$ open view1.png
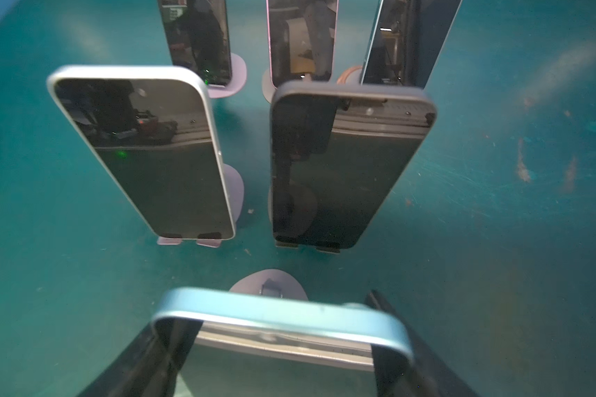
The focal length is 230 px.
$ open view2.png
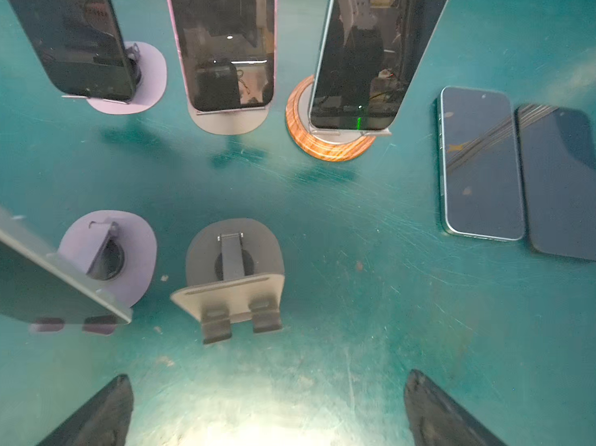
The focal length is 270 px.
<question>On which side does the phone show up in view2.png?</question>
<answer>right</answer>
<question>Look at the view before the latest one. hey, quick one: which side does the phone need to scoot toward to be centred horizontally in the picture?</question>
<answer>right</answer>
